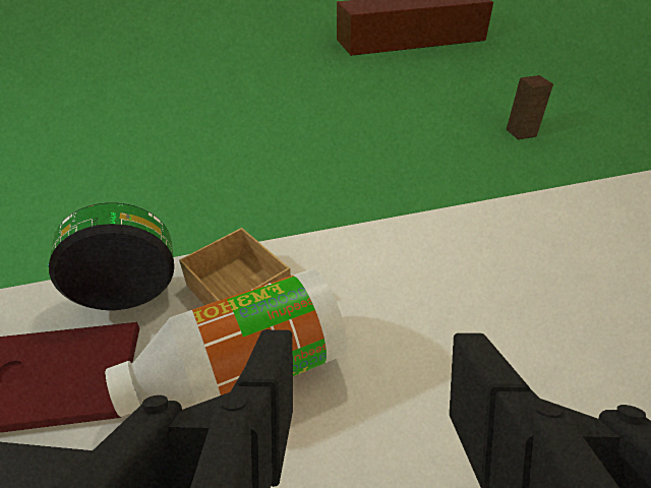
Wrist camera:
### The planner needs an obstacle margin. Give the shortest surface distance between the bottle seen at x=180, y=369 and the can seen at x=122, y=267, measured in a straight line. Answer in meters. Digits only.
0.057

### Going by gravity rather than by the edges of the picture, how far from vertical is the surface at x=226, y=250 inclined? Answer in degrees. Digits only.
0

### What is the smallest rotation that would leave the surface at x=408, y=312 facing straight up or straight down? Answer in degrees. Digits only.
0

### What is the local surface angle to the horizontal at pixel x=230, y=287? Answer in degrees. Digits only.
0

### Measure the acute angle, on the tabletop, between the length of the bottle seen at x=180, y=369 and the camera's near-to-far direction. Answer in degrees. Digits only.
65

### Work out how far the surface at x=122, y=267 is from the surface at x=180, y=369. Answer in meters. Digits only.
0.114

